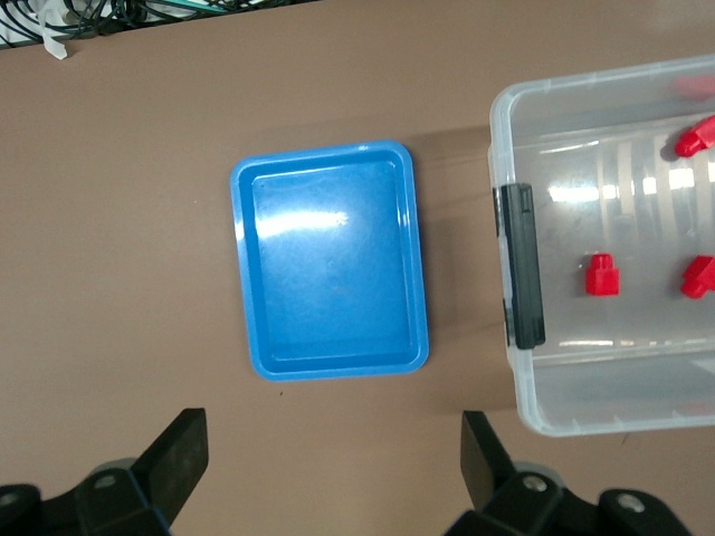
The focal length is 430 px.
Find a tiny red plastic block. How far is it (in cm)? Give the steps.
Position in the image: (601, 274)
Edge pixels: (602, 254), (602, 296)
Span in pixels = 296 - 254 = 42 px
Real span ≈ 5.8 cm
Distance = focal length * real span / span in pixels = 430 * 5.8 / 42 = 59.4 cm
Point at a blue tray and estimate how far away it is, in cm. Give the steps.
Position in the image: (326, 217)
Edge pixels: (318, 148), (341, 376)
Span in pixels = sqrt((341 - 318)^2 + (376 - 148)^2) = 229 px
Real span ≈ 33.0 cm
Distance = focal length * real span / span in pixels = 430 * 33.0 / 229 = 62.0 cm
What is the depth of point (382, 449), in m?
0.667
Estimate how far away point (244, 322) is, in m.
0.669
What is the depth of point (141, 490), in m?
0.113
